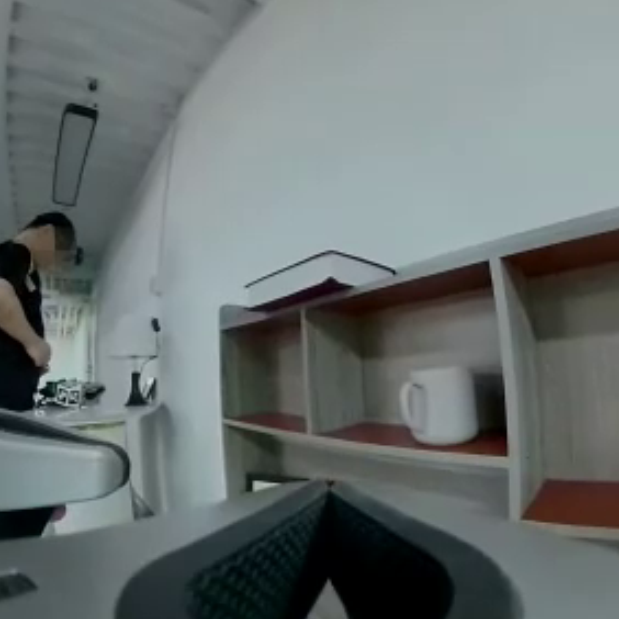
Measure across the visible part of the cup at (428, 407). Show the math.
True size: about 8.7 cm
Edges: (403, 410), (475, 403)
Size in the image = sqrt((475 - 403)^2 + (410 - 403)^2) = 72 px
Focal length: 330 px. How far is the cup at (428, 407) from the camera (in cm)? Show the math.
Depth = focal length * true size / size in the image = 330 * 8.7 / 72 = 39.9 cm
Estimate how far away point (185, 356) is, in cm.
123.1
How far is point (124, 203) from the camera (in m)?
2.809
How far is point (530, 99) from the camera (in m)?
0.398
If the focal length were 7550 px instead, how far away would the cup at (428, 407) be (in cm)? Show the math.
Depth = focal length * true size / size in the image = 7550 * 8.7 / 72 = 912.3 cm
